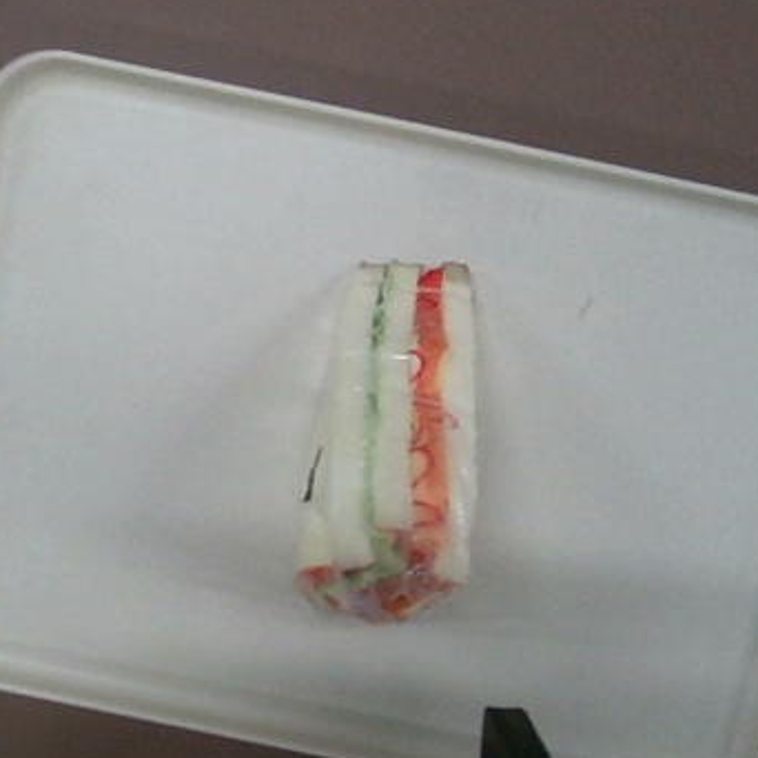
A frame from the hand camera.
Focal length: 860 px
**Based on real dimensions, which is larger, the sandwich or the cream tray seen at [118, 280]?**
The cream tray.

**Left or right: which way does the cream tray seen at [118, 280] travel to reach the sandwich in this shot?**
Right.

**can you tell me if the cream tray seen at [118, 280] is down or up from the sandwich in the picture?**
Up.

